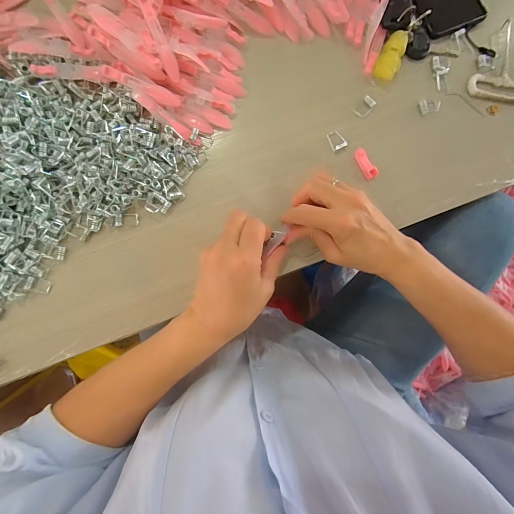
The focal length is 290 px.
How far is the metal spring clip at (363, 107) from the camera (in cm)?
32.6
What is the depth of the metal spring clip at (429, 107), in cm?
33.3
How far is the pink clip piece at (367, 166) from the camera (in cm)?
32.1
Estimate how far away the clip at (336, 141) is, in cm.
32.2
